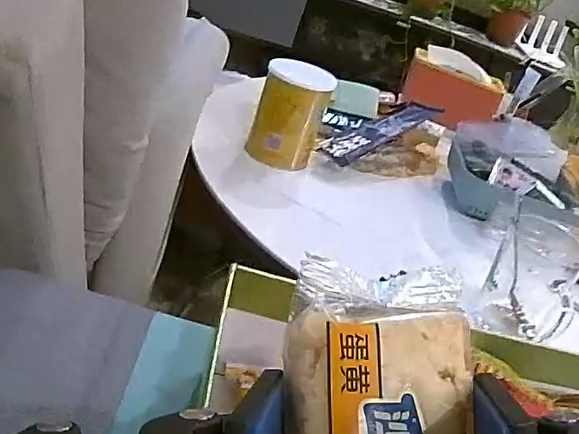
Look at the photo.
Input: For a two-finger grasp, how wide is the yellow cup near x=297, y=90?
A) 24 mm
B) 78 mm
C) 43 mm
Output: B) 78 mm
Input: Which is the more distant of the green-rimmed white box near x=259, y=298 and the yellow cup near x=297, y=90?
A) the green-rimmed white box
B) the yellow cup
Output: B) the yellow cup
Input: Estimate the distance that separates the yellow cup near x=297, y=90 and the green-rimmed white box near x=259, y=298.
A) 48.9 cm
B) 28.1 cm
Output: A) 48.9 cm
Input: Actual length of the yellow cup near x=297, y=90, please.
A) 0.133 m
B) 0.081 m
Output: A) 0.133 m
